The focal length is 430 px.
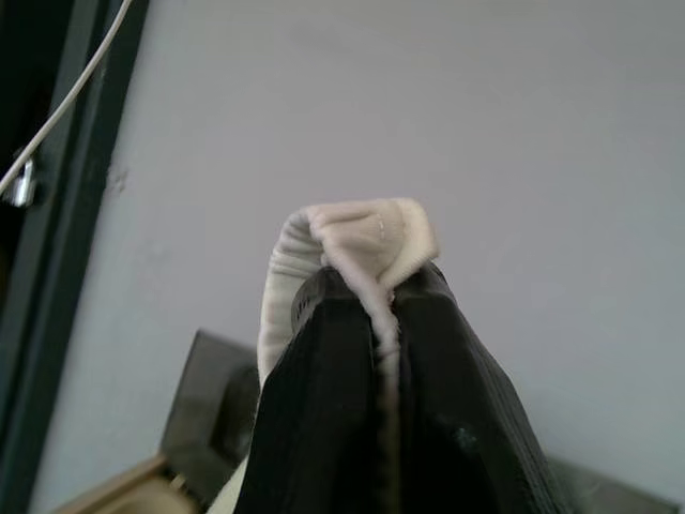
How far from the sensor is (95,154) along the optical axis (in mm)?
668

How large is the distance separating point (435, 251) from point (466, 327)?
0.069ft

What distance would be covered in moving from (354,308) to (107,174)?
72.3 centimetres

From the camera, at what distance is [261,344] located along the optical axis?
0.332 feet

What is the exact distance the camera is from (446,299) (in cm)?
7.2

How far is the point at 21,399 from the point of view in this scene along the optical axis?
66.1 centimetres

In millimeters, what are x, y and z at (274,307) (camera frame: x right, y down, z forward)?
(-16, 14, 104)

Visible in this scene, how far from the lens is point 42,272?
0.669 meters

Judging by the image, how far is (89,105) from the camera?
670 mm

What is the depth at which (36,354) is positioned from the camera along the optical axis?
2.166 feet

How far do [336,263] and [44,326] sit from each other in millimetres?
747

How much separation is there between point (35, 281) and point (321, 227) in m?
0.748

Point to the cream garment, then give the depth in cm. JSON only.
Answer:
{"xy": [353, 241], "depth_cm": 8.1}

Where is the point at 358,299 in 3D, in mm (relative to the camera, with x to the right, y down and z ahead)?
(3, 8, 70)

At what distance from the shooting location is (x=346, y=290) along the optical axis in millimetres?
72
